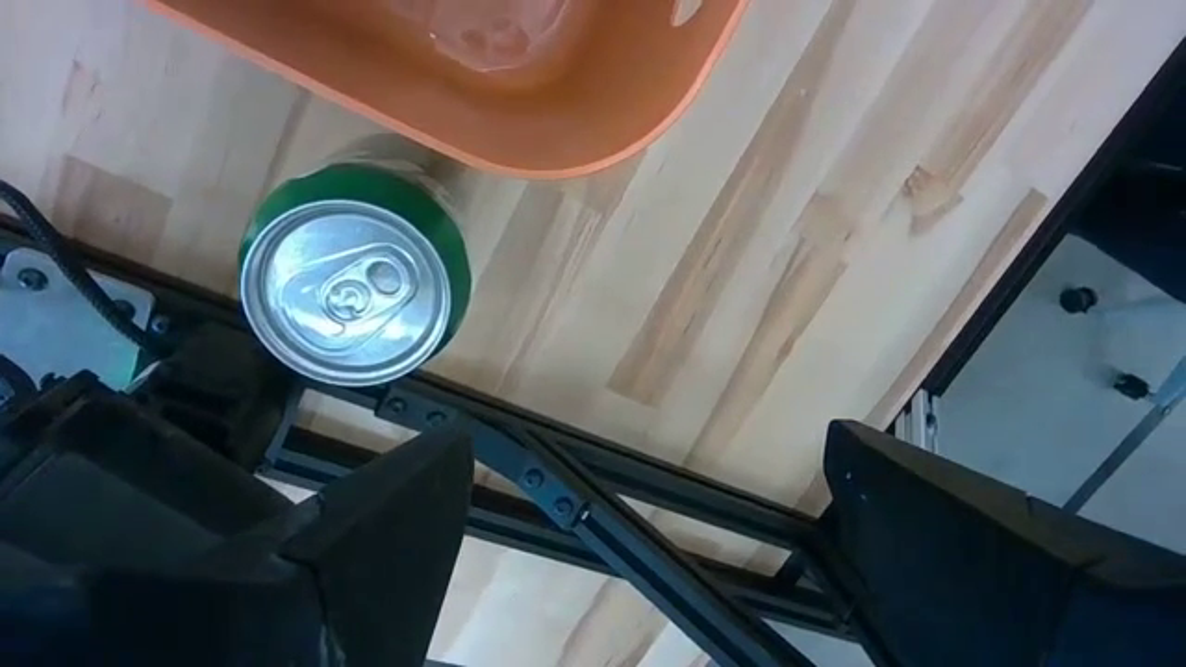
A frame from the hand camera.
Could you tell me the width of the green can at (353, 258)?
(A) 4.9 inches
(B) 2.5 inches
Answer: (B) 2.5 inches
